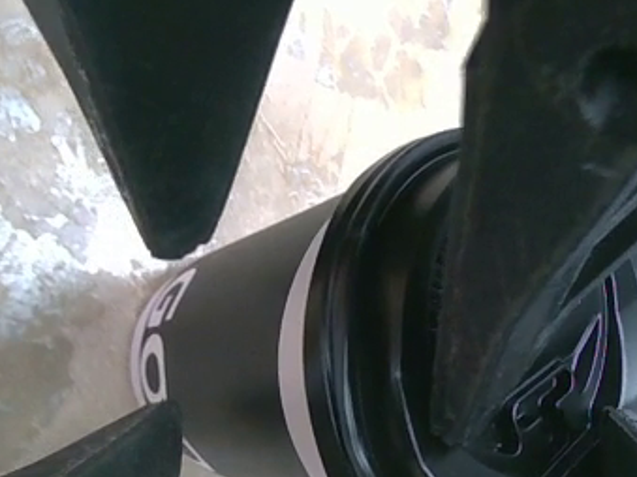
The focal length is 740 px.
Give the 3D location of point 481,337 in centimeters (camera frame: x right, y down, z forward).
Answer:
(2.0, 1.2, 8.9)

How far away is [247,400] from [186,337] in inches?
1.36

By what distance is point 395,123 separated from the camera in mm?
290

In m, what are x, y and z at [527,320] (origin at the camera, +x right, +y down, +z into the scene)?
(0.025, 0.010, 0.085)

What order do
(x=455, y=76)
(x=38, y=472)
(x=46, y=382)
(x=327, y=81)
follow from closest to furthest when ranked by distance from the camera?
(x=38, y=472) < (x=46, y=382) < (x=327, y=81) < (x=455, y=76)

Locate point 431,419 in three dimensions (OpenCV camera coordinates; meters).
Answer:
(0.018, 0.028, 0.111)

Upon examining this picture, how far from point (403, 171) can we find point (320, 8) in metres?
0.17

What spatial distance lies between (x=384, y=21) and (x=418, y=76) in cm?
2.5

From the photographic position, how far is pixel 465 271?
83 mm

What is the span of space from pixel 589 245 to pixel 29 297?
164mm

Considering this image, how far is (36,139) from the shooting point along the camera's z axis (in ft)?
0.69

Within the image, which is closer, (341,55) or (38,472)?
(38,472)

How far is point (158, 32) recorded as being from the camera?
11.8 centimetres

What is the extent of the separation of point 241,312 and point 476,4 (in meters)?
0.24

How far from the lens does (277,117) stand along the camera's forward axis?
25.7 cm

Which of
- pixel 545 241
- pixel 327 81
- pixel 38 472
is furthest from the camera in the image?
pixel 327 81

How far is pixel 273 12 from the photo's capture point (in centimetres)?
13.5

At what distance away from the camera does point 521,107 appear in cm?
6.1

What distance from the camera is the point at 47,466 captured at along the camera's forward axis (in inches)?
4.32

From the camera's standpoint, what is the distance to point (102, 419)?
0.20 metres

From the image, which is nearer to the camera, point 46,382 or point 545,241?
point 545,241

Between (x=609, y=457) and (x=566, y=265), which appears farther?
(x=609, y=457)
